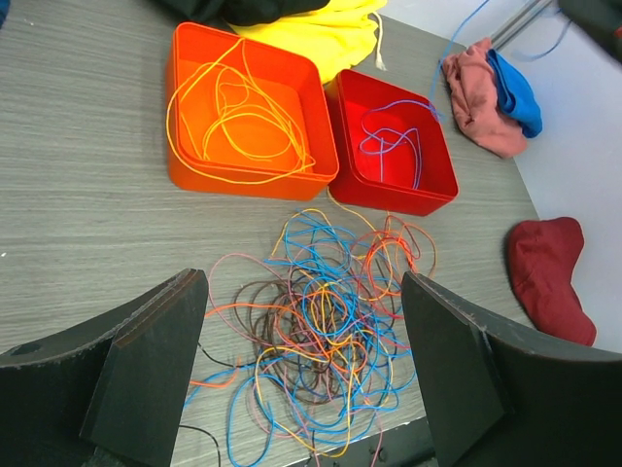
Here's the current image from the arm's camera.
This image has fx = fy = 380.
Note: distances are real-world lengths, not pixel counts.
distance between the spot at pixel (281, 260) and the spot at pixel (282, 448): 18.7 centimeters
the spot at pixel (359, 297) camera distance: 45.0 centimeters
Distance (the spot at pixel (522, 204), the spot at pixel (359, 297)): 47.1 centimeters
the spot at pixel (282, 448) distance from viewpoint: 35.4 centimeters
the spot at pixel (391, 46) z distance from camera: 71.9 centimeters
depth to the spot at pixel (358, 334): 42.9 centimeters
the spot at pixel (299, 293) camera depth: 41.1 centimeters
